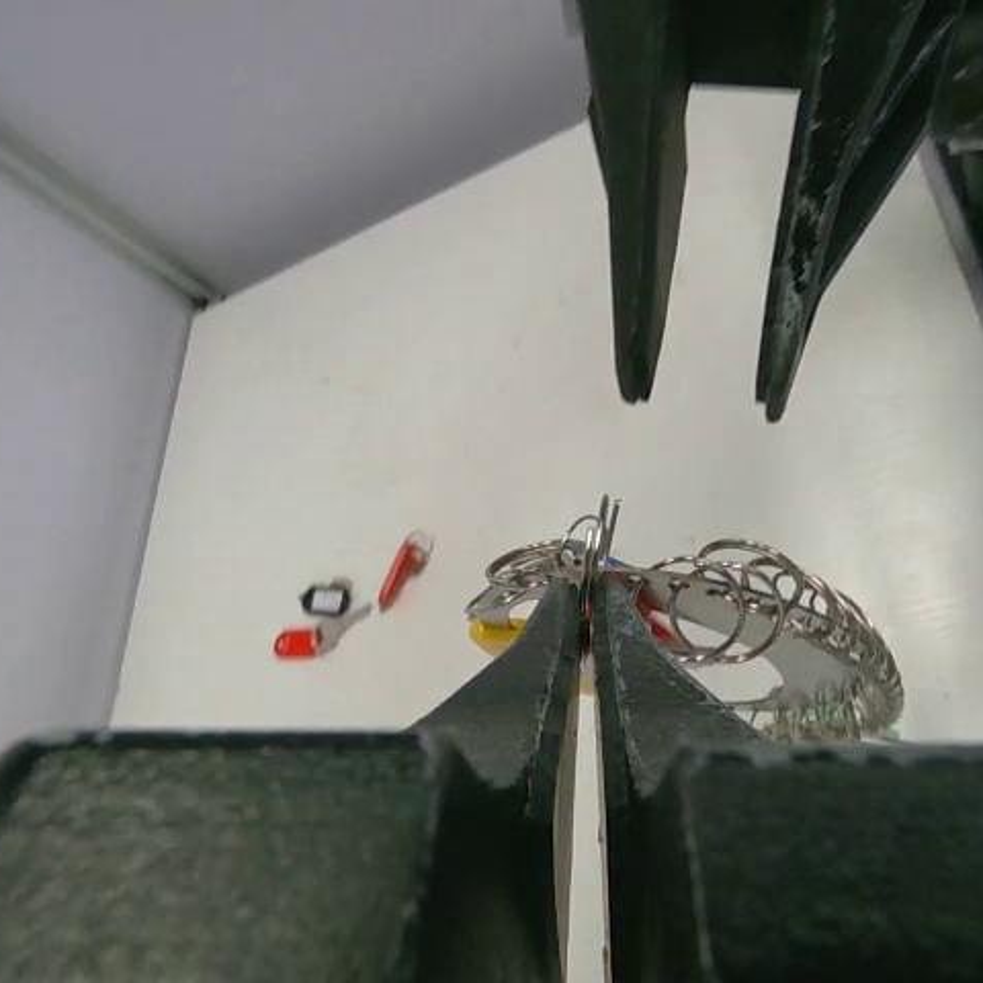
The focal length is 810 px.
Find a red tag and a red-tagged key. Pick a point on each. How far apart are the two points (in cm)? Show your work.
Red tag: pixel (297, 644), depth ≈ 58.1 cm
Red-tagged key: pixel (412, 558), depth ≈ 56.5 cm
Gap across the image ≈ 10.8 cm
Depth gap = 58.1 − 56.5 = 1.6 cm
Distance = √(gap across the image² + depth gap²) = √(10.8² + 1.6²) = 10.9 cm
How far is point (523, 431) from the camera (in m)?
0.57
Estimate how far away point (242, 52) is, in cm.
66.1
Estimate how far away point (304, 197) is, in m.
0.80
